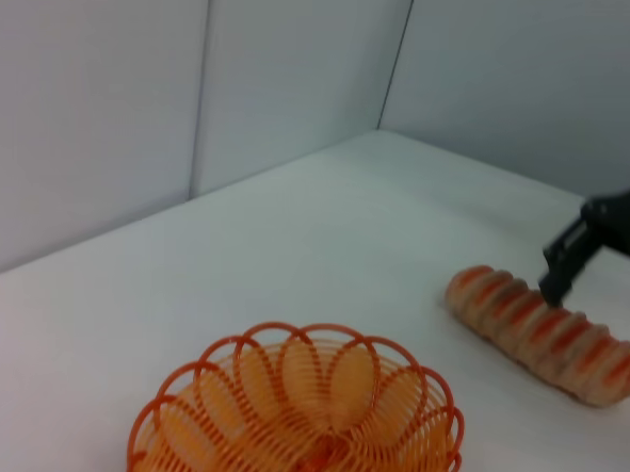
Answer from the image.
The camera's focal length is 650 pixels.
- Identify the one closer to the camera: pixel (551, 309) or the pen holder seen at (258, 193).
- no pen holder in view
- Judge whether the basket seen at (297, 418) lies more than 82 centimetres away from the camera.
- no
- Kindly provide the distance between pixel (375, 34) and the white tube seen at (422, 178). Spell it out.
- white tube not found
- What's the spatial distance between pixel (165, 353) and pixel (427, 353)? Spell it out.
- seventeen centimetres
